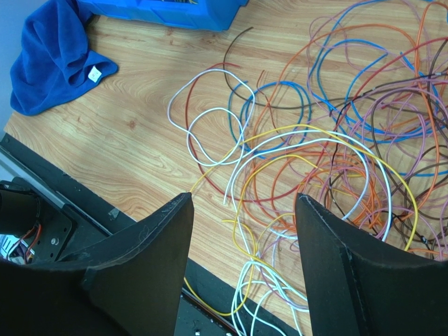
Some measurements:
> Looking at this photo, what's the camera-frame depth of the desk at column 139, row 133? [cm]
45.1cm
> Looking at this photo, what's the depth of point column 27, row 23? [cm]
55.7cm
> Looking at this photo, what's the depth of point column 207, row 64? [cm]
42.4cm
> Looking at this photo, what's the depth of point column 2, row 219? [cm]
43.3cm
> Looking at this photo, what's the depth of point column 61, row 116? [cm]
56.0cm
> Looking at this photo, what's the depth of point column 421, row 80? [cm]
24.2cm
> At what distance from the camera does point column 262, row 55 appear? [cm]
38.2cm
